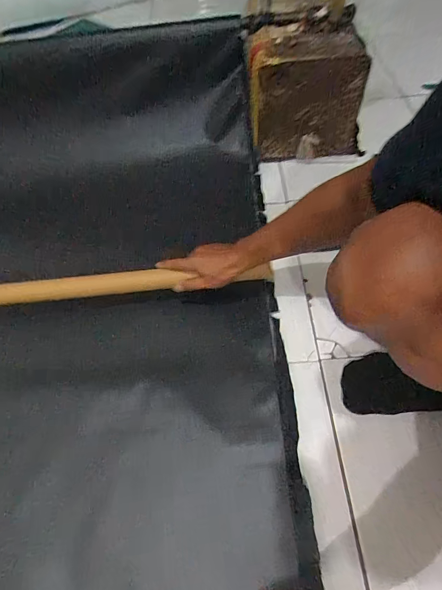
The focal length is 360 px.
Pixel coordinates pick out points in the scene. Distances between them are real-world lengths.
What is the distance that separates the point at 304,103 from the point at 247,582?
0.88 meters

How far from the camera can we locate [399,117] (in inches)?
42.83

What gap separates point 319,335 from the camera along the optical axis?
644 millimetres

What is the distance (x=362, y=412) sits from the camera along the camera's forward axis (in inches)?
22.27

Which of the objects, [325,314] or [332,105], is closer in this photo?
[325,314]

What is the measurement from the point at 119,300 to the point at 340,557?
0.52 metres

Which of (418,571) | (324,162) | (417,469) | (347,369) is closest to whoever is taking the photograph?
(418,571)

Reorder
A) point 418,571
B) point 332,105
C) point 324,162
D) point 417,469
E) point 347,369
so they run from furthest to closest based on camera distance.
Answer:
point 324,162 > point 332,105 > point 347,369 > point 417,469 > point 418,571

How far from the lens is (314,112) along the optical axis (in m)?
0.81

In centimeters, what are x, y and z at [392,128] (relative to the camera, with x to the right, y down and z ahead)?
(52.9, -51.3, 110.7)

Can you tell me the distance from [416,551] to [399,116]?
110.7 centimetres

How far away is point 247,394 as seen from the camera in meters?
0.60

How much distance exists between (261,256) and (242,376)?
208 mm

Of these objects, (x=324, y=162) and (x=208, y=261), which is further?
(x=324, y=162)

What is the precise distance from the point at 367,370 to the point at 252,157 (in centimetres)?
57.3

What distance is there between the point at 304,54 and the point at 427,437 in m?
0.75

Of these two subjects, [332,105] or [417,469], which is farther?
[332,105]

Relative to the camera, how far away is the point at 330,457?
0.54m

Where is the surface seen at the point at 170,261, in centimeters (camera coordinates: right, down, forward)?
(-9.1, -6.0, 65.2)

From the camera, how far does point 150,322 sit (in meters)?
0.65

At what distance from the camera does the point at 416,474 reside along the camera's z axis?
1.713 ft

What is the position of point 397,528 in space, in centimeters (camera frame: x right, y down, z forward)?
(24.3, 32.1, 49.3)

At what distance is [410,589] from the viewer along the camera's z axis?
0.45m
